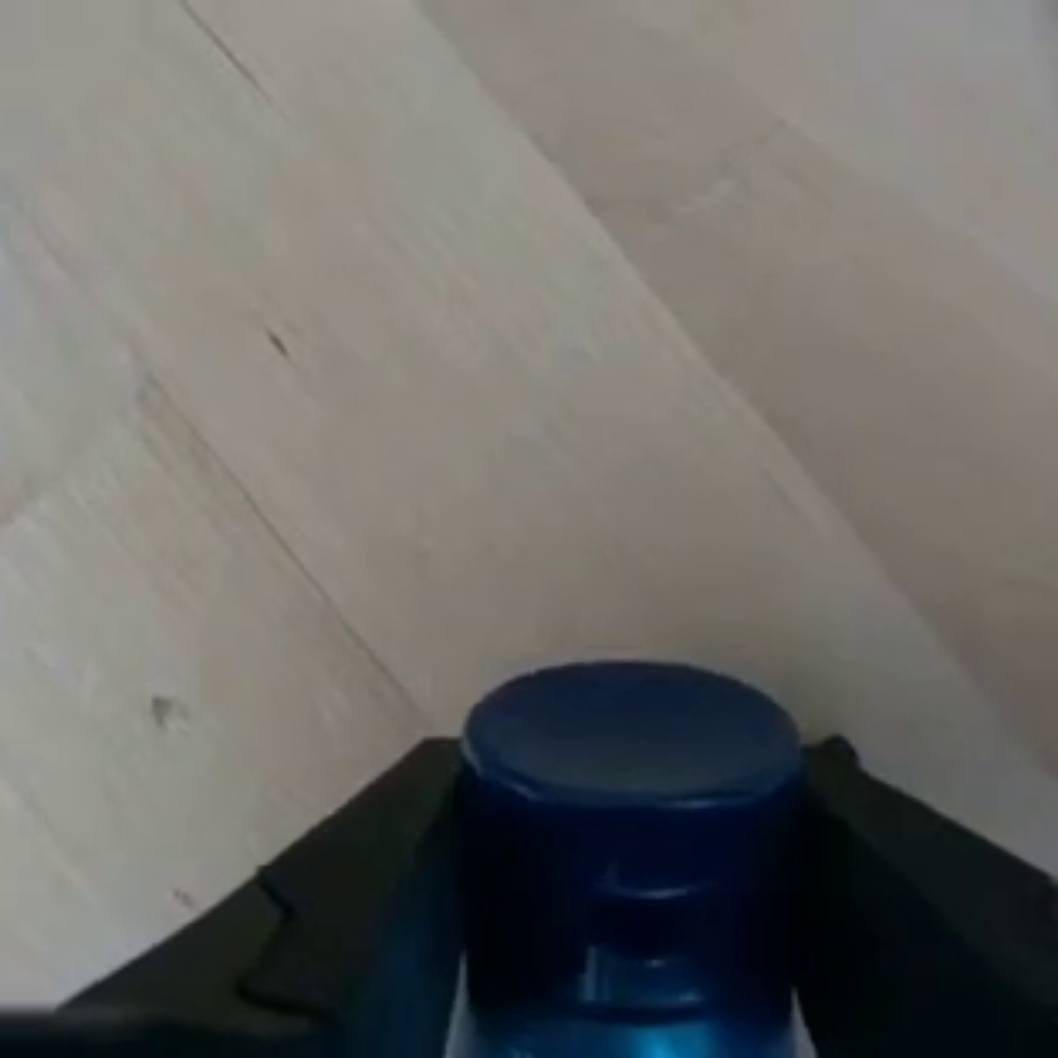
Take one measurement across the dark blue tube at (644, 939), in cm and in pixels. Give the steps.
Physical span ≈ 2.7 cm
Edge pixels: (468, 939), (785, 939)
Apparent span = 785 - 468 = 317 px
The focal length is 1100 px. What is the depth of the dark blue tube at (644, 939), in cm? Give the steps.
Distance = focal length × physical span / apparent span = 1100 × 2.7 / 317 = 9.4 cm
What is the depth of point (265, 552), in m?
0.121
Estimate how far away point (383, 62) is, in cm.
11.0
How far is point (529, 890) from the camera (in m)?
0.088
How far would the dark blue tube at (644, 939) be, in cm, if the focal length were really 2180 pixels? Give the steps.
Distance = focal length × physical span / apparent span = 2180 × 2.7 / 317 = 18.6 cm
